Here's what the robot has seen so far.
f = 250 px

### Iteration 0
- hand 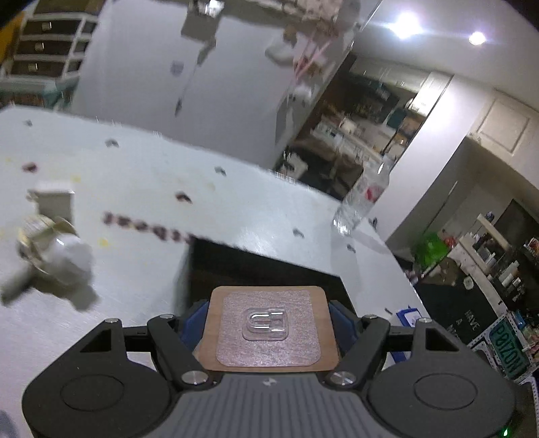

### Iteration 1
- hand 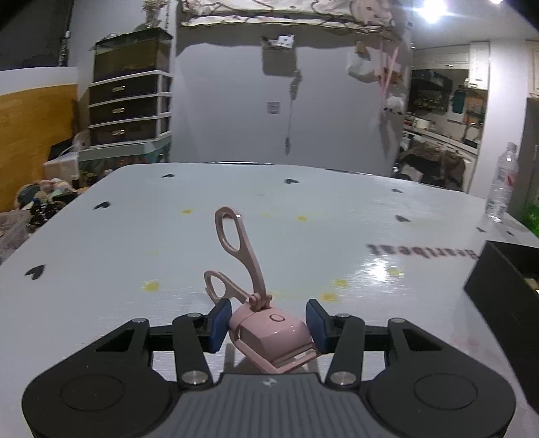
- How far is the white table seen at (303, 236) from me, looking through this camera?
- 12.4 inches
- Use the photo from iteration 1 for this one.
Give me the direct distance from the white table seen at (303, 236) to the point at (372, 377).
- 7.7 inches
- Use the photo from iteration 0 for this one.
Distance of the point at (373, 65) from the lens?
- 89.7 inches
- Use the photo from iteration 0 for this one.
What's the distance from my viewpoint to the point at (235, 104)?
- 40.5 inches
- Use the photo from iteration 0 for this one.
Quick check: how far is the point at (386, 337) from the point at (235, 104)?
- 46.7 inches
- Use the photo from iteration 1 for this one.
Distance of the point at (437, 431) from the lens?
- 1.3 inches
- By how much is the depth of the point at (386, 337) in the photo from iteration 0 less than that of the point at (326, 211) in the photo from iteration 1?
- 11.9 inches
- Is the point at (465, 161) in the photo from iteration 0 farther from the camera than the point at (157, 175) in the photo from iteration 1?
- yes
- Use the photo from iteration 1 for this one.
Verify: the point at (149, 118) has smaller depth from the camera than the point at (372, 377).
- no
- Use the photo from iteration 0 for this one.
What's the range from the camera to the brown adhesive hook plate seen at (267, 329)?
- 4.6 inches
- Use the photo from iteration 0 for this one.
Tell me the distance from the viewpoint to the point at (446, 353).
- 2.5 inches
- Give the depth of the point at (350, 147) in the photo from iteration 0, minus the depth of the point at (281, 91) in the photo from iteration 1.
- 56.3 inches
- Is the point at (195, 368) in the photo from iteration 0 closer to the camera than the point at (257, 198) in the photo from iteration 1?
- yes
